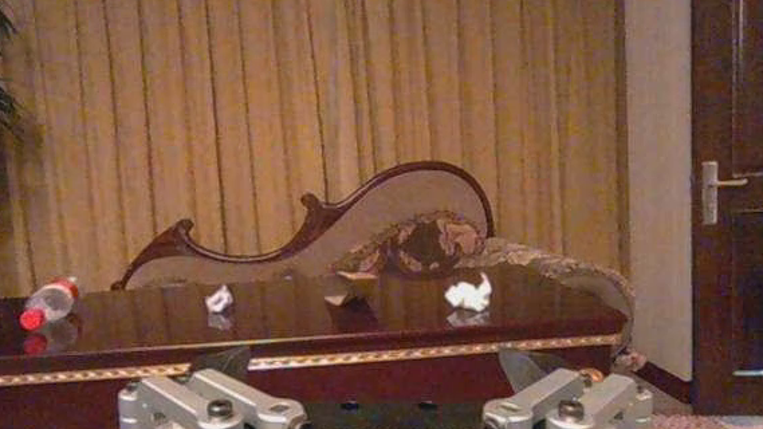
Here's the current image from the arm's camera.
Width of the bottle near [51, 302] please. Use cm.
7 centimetres.

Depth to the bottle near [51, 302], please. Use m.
0.93 metres.

